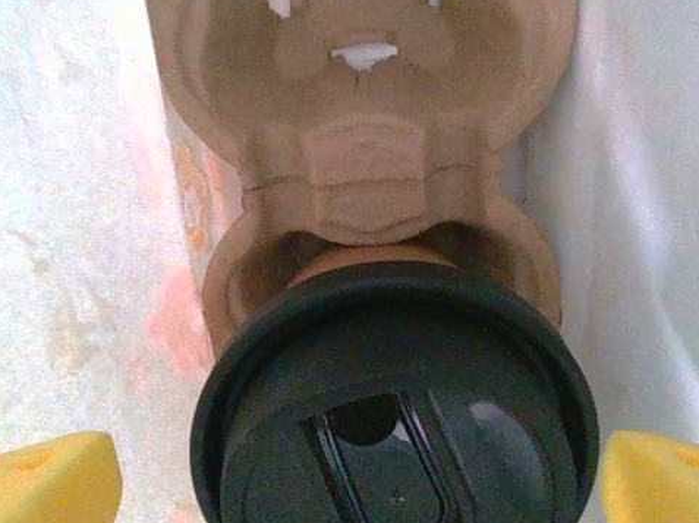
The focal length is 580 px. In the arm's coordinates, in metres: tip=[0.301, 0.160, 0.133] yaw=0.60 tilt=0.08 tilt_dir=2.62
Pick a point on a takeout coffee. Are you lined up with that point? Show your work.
Takeout coffee: pixel (393, 454)
Spot straight below the gripper: (360, 427)
Error right in the image ≈ 0.005 m
Error up in the image ≈ -0.006 m
Image right, in the arm's axes = (cos(yaw), sin(yaw)) = (cos(0.60), sin(0.60)) = (0.825, 0.565)
Image up, in the arm's axes = (-sin(yaw), cos(yaw)) = (-0.565, 0.825)
Move = error right × image right + error up × image up = 0.005 × (0.825, 0.565) + (-0.006) × (-0.565, 0.825) = (0.008, -0.002) m
New position = tip + move = (0.301, 0.160) + (0.008, -0.002) = (0.309, 0.158) m
Length of the move = √(0.008² + (-0.002)²) = 0.008 m
Lined up (within 0.02 m)? 0.008 < 0.02, so yes
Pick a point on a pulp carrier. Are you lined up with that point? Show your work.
Pulp carrier: pixel (356, 110)
Spot straight below the gripper: (360, 427)
Error right in the image ≈ -0.003 m
Error up in the image ≈ 0.044 m
Image right, in the arm's axes = (cos(yaw), sin(yaw)) = (cos(0.60), sin(0.60)) = (0.825, 0.565)
Image up, in the arm's axes = (-sin(yaw), cos(yaw)) = (-0.565, 0.825)
Move = error right × image right + error up × image up = -0.003 × (0.825, 0.565) + 0.044 × (-0.565, 0.825) = (-0.027, 0.035) m
New position = tip + move = (0.301, 0.160) + (-0.027, 0.035) = (0.274, 0.195) m
Length of the move = √((-0.027)² + 0.035²) = 0.044 m
Lined up (within 0.02 m)? 0.044 ≥ 0.02, so no
